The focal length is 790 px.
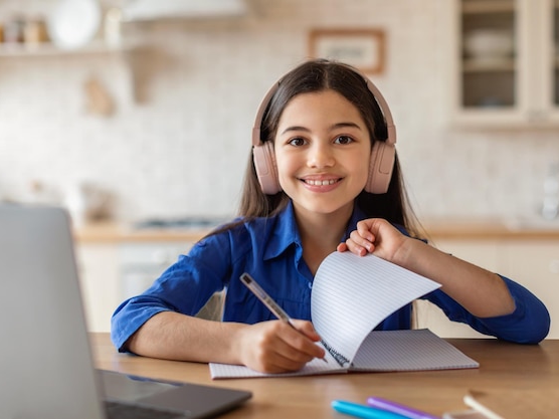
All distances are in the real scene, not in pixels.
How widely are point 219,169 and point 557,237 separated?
63.7 inches

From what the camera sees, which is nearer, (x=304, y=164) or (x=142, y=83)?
(x=304, y=164)

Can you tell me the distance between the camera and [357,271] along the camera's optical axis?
4.06 ft

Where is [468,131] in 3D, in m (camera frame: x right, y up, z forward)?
(0.90, 0.37, 3.77)

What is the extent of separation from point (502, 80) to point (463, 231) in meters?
0.79

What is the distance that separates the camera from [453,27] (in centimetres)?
349

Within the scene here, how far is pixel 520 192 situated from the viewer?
3774mm

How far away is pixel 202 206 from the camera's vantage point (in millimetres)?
3936

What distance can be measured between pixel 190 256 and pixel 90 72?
2.70m

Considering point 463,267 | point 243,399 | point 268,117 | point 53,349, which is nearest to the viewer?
point 53,349

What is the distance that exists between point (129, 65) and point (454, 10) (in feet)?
5.10

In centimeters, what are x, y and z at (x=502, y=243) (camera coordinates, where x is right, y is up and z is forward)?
(90, -14, 320)

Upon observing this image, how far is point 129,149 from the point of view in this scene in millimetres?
3966

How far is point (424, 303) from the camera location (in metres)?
1.72

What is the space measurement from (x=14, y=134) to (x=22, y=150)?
0.09 m

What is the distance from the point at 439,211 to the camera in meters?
3.80

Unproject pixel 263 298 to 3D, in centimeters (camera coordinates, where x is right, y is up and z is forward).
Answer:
(-2, -12, 103)

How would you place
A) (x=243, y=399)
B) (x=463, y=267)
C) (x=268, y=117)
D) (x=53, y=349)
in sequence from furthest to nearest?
(x=268, y=117) > (x=463, y=267) > (x=243, y=399) > (x=53, y=349)

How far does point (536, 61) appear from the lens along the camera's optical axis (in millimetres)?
3465

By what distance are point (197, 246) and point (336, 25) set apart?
2491 mm

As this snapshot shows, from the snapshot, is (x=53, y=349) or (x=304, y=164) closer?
(x=53, y=349)

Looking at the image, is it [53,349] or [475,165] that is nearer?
[53,349]

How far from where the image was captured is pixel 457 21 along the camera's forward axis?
11.5ft
